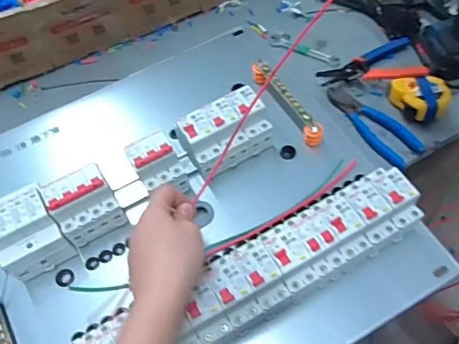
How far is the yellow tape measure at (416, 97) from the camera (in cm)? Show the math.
Edge pixels: (387, 97), (452, 97)
Actual span across the view ≈ 9.3 cm
Span in the image = 452 - 387 = 65 px
Focal length ≈ 460 px
Distance from the camera = focal length × actual span / span in the image = 460 × 9.3 / 65 = 65.8 cm
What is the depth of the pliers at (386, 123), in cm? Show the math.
Edge pixels: (334, 86), (420, 155)
Actual span across the view ≈ 15.6 cm
Span in the image = √((420 - 334)² + (155 - 86)²) = 110 px
Distance from the camera = focal length × actual span / span in the image = 460 × 15.6 / 110 = 65.2 cm
